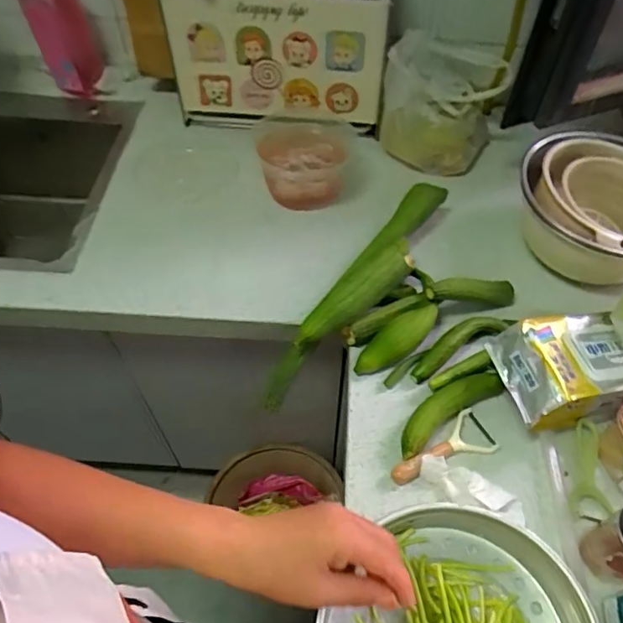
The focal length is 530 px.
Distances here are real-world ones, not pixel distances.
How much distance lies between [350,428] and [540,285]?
1.424 ft

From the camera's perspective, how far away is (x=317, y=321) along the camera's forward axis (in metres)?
0.671

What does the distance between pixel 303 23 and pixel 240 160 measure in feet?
0.799

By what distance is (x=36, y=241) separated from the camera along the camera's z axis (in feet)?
3.596

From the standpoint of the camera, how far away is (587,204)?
794mm

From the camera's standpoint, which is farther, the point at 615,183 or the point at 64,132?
the point at 64,132

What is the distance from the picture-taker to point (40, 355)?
91.3cm

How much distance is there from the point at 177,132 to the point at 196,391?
47.6 centimetres

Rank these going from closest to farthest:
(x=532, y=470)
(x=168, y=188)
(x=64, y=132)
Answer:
(x=532, y=470) → (x=168, y=188) → (x=64, y=132)

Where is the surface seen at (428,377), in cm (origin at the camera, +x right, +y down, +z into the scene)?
(15.3, 8.6, 67.8)

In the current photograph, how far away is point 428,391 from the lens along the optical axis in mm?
674

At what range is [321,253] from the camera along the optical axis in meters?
0.884

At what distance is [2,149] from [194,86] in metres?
0.426

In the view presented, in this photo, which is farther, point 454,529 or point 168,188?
point 168,188

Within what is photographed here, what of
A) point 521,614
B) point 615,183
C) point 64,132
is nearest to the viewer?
point 521,614

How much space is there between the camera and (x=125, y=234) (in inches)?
34.60

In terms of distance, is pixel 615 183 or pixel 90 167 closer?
pixel 615 183

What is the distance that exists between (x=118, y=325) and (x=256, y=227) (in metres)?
0.275

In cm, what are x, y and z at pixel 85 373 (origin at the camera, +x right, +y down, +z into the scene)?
(-40.1, 11.2, 95.5)

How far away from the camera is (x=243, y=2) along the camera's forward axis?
823mm

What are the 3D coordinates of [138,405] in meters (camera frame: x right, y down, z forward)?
(-0.330, 0.182, 1.024)

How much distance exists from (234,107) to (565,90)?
545 millimetres

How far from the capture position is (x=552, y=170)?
80.0 cm
